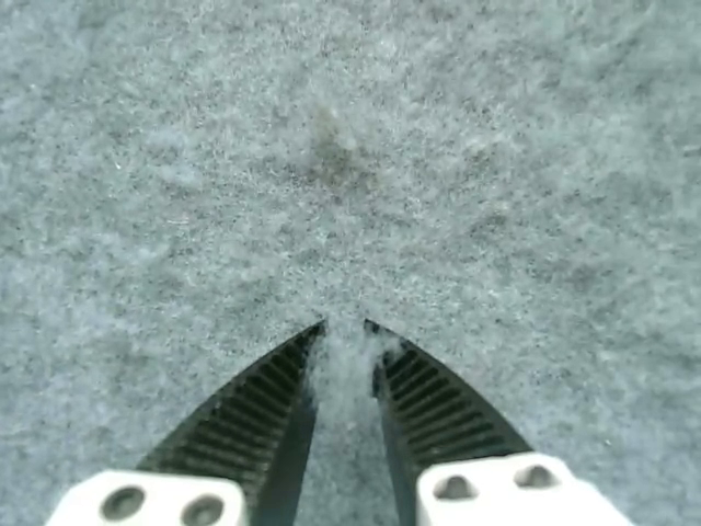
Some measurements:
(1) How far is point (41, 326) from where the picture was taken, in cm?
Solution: about 14.6 cm
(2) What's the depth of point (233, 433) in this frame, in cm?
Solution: about 9.3 cm
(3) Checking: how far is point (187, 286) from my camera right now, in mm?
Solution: about 142 mm
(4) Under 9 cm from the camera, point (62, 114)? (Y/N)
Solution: N
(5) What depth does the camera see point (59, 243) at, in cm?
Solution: about 14.8 cm
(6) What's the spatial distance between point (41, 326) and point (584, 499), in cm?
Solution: about 14.6 cm
